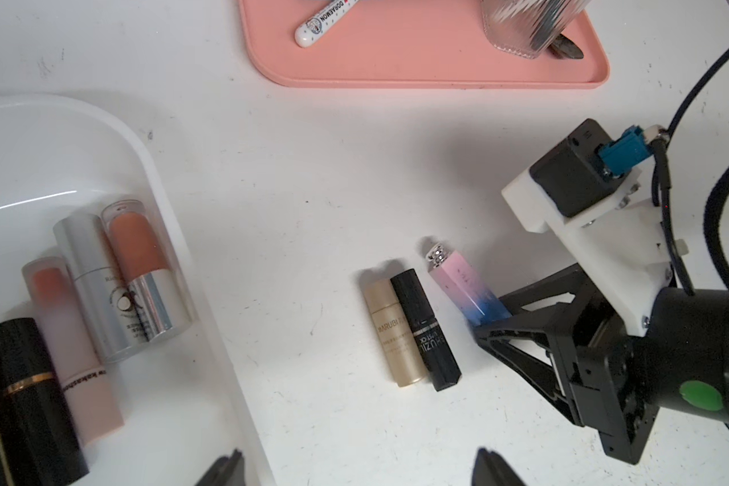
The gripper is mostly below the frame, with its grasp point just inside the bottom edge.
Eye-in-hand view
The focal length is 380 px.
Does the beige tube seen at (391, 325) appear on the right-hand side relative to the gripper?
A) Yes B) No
A) Yes
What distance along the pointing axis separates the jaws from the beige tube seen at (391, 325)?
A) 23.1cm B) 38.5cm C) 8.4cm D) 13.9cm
D) 13.9cm
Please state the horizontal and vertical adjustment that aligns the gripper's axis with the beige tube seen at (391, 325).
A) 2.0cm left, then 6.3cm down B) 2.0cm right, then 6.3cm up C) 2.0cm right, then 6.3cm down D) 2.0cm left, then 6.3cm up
C) 2.0cm right, then 6.3cm down
